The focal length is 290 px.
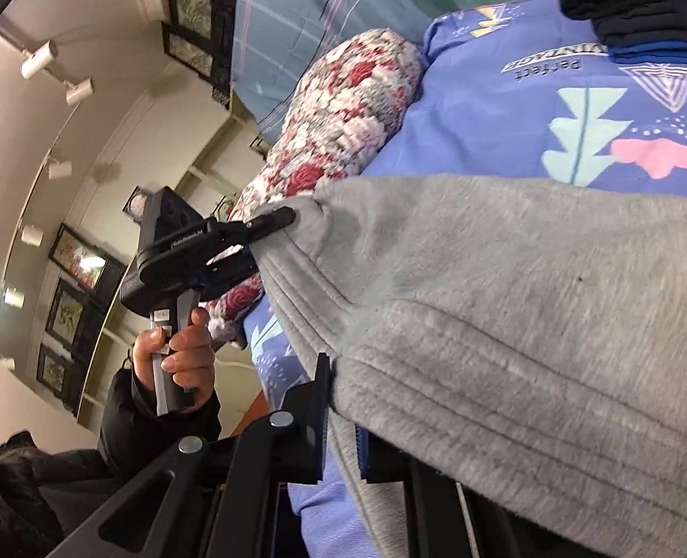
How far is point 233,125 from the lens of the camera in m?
2.105

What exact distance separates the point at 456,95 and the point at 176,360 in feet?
1.737

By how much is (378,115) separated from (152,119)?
2356mm

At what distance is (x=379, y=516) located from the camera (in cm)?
10.9

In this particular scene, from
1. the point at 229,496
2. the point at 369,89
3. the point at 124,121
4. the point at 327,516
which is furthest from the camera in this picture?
the point at 124,121

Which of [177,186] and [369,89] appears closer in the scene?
[369,89]

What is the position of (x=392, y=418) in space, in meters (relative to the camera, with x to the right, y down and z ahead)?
(0.015, 0.041, 0.079)

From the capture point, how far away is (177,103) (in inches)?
72.80

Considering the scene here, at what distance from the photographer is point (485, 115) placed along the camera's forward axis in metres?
0.311

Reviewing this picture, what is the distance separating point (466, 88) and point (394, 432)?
19.31 inches

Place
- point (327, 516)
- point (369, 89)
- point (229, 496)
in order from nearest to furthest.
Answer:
point (229, 496) → point (327, 516) → point (369, 89)

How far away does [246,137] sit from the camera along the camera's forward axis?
219.2cm

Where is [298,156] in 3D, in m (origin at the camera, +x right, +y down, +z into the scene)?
(-0.094, -0.257, 0.571)

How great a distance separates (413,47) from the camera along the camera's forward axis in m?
0.504

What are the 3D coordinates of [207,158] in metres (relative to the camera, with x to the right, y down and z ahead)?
(-1.121, -1.006, 2.100)

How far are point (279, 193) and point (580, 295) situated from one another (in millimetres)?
552

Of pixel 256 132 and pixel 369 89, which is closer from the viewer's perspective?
pixel 369 89

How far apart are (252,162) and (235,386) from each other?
1842 mm

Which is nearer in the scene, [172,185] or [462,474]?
[462,474]

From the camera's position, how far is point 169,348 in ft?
0.775

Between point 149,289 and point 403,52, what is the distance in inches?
25.97

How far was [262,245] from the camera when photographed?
0.247 m

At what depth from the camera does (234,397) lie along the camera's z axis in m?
2.042
